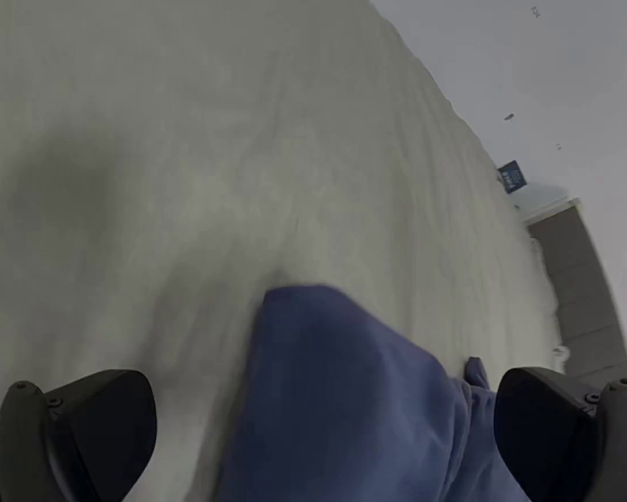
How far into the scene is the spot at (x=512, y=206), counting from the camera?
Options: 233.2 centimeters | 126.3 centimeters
126.3 centimeters
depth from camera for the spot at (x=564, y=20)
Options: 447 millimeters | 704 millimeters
704 millimeters
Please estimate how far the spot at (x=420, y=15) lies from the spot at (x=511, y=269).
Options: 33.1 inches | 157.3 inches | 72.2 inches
33.1 inches
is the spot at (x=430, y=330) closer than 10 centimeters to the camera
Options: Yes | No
No
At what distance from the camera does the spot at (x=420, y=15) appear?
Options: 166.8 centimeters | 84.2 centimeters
84.2 centimeters
